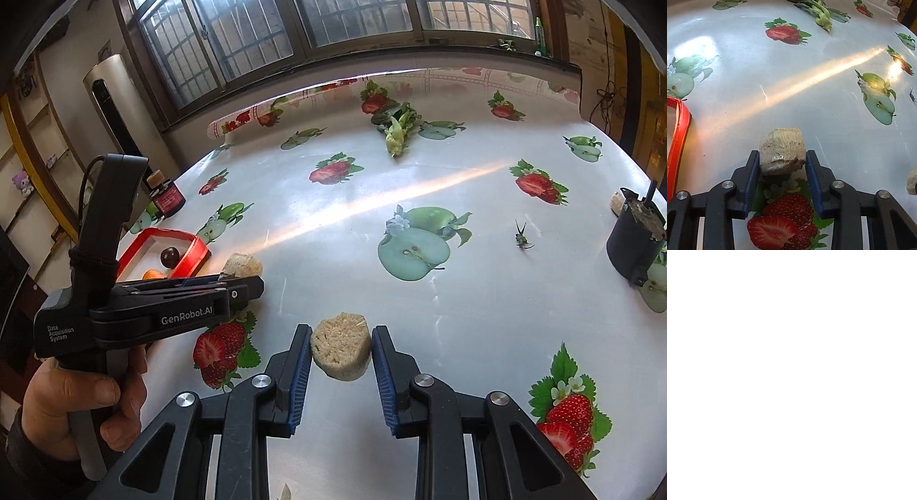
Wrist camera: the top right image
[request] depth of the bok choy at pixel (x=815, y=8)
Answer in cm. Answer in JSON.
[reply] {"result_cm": 27.0}
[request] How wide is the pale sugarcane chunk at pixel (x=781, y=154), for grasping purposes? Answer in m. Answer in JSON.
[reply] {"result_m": 0.033}
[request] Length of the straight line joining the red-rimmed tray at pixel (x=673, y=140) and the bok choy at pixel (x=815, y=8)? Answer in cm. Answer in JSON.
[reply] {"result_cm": 33.5}
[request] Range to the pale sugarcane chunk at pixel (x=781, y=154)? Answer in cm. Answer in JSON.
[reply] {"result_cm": 10.1}
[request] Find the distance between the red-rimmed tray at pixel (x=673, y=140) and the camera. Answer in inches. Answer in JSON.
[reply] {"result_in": 3.8}
